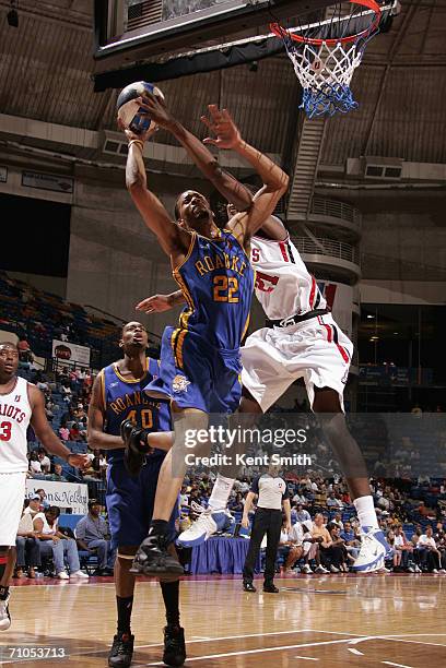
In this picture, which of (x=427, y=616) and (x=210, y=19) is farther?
(x=427, y=616)

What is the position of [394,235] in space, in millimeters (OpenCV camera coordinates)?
(5294, -3061, 27312)

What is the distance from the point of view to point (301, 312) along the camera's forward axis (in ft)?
20.6

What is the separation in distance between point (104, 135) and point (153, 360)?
19.2m

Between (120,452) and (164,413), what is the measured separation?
0.41 meters

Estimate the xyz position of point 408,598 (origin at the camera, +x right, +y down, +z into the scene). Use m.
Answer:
(2.31, 3.31, 11.02)

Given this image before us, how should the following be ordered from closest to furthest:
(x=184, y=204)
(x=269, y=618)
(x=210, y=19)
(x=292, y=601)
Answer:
(x=184, y=204)
(x=210, y=19)
(x=269, y=618)
(x=292, y=601)

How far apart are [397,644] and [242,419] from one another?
2.47 m

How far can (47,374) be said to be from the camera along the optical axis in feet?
65.4

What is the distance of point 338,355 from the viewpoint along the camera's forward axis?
19.8ft

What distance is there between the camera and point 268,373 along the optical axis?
20.1 feet

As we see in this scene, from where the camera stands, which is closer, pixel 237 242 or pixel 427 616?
pixel 237 242

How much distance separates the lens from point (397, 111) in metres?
25.2

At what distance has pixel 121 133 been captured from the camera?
24.6 metres

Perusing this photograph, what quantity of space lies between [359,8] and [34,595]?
745 cm

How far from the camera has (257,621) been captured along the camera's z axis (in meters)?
7.61

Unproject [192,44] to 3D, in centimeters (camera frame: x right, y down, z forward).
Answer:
(-22, -211, 641)

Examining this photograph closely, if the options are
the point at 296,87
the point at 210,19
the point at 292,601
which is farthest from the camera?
the point at 296,87

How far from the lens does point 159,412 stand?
5.82m

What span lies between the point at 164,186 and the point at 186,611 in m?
18.7

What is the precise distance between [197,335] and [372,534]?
1608 mm

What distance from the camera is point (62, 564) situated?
12.3 m
